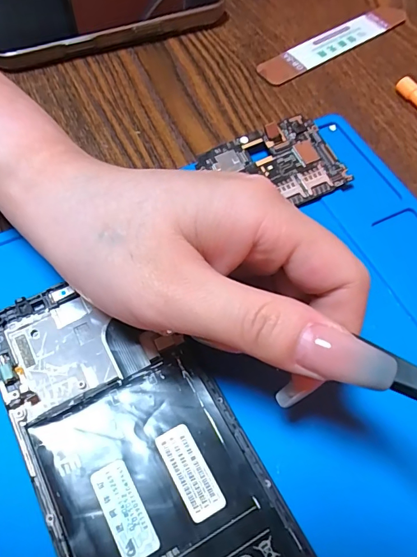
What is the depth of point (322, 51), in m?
0.266
